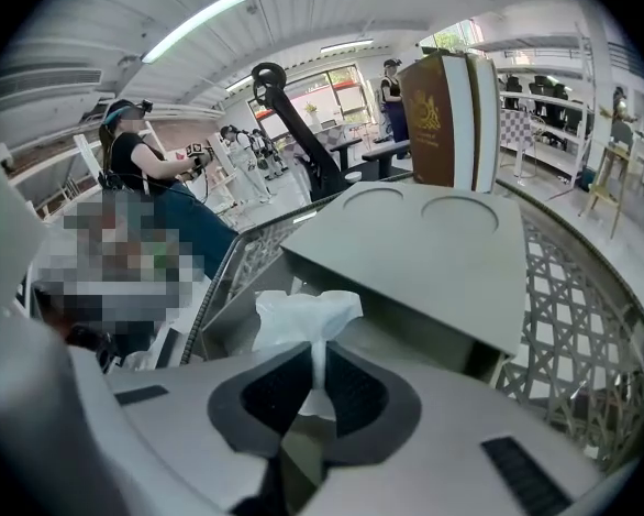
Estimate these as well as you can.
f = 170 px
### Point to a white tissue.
(301, 313)

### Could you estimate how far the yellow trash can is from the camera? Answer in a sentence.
I can't find the yellow trash can in this picture.

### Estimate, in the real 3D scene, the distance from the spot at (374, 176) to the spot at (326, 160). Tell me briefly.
Around 325 mm, point to point.

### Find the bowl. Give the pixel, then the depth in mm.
I can't answer that: there isn't a bowl in the photo.

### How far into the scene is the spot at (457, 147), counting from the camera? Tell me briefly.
Estimated at 164 mm.

